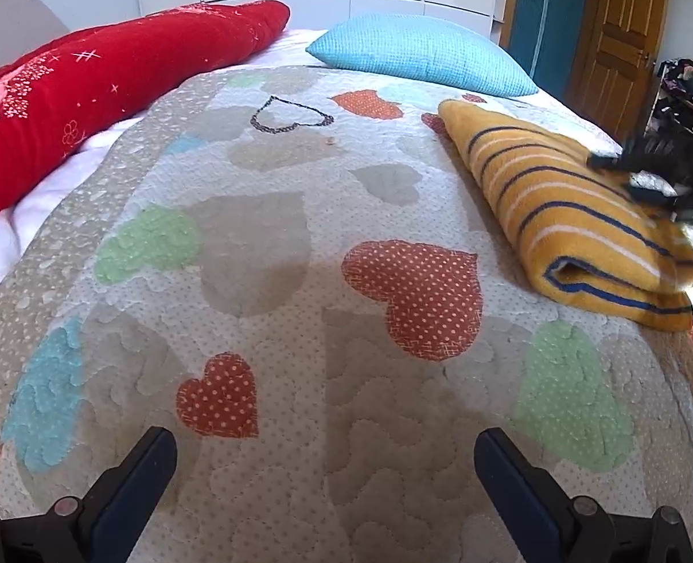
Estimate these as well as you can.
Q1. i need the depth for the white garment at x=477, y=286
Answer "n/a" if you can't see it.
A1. n/a

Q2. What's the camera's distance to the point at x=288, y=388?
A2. Approx. 6.1 inches.

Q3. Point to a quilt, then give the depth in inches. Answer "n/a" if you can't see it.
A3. x=271, y=298, 7.7 inches

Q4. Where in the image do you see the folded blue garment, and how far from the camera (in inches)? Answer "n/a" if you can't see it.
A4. n/a

